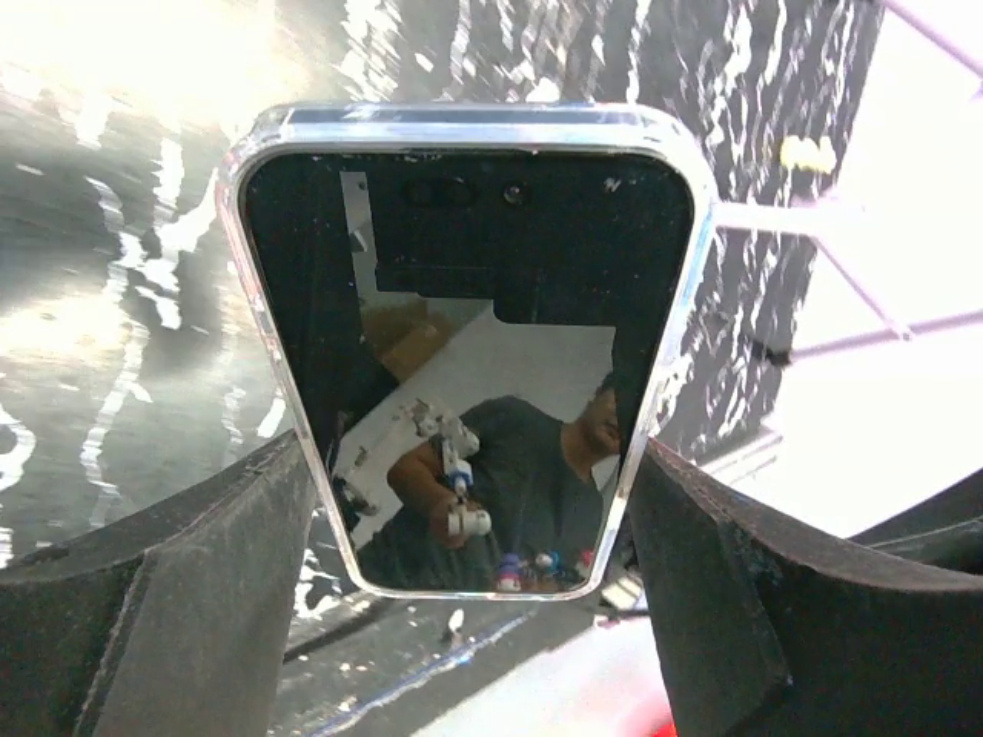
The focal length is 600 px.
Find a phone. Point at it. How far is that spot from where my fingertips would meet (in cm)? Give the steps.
Where the fingertips would meet: at (472, 447), depth ≈ 14.9 cm
Phone: at (469, 277), depth ≈ 9.6 cm
Forward = object depth - fingertip depth = 9.6 - 14.9 = -5.3 cm
Right of the fingertips ≈ 0.0 cm
Down from the fingertips ≈ -3.4 cm
Total distance = √(forward² + right² + down²) = √((-5.3)² + 0.0² + (-3.4)²) = 6.3 cm
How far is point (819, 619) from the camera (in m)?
0.063
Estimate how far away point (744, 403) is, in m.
0.651
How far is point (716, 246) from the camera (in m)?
0.503
